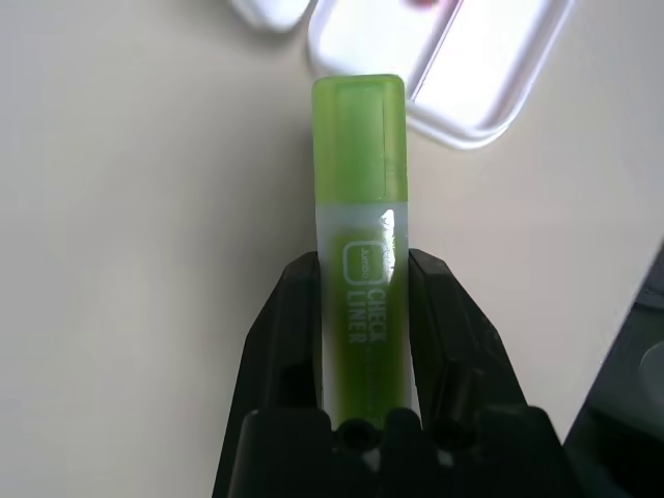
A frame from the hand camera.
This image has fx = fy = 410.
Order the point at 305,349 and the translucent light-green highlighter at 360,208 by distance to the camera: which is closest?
point at 305,349
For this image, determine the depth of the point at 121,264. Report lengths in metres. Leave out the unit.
0.18
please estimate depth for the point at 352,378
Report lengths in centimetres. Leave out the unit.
11
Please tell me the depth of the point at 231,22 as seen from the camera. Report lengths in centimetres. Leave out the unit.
18
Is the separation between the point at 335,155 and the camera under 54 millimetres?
nope
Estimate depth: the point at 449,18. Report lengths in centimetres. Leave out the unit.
17
